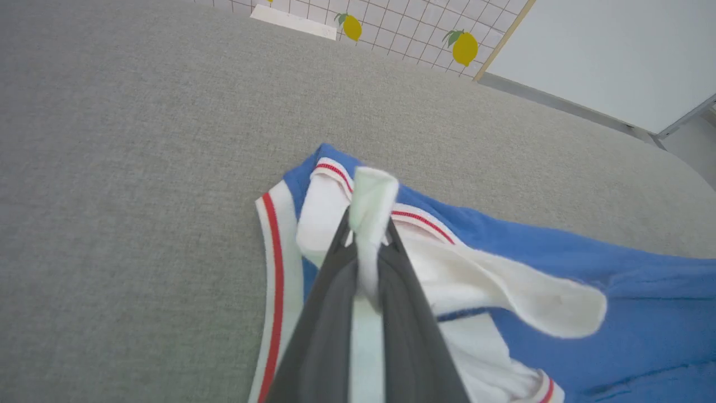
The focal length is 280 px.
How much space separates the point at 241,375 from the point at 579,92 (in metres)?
1.506

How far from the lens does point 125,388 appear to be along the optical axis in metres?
0.110

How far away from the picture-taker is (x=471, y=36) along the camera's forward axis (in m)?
0.774

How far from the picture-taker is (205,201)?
0.160 metres

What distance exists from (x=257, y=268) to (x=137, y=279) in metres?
0.056

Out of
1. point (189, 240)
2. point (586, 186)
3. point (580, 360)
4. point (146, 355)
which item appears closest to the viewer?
point (146, 355)

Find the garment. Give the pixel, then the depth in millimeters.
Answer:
(531,251), 204 millimeters

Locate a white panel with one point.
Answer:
[615,50]

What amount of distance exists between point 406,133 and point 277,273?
0.162 meters

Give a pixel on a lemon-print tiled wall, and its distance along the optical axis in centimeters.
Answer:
[424,28], 76.1 centimeters

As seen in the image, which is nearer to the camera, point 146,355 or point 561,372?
point 146,355

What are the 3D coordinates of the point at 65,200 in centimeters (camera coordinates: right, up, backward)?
(-15.7, -0.5, -14.0)

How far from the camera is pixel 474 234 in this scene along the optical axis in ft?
0.640

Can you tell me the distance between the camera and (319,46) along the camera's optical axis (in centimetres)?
29.7

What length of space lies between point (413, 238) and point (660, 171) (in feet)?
1.619

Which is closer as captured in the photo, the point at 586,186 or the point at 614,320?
the point at 614,320

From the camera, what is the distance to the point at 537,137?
315 mm

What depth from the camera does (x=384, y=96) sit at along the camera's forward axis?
269 mm

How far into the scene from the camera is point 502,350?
0.149 meters

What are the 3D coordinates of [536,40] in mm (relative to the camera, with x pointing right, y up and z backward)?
(649, 543, -960)
